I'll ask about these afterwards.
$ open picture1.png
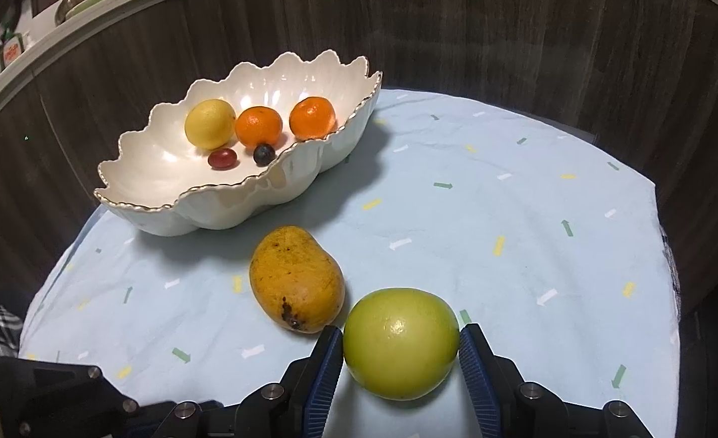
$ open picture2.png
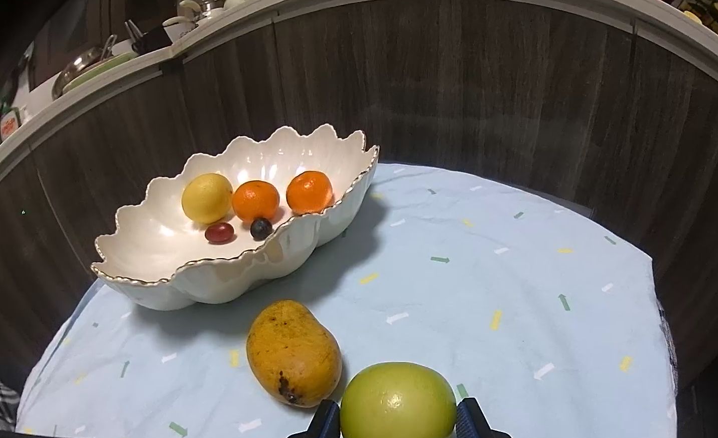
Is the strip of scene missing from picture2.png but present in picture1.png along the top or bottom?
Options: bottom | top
bottom
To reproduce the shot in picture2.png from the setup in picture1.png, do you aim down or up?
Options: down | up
up
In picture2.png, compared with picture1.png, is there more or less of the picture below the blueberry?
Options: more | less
less
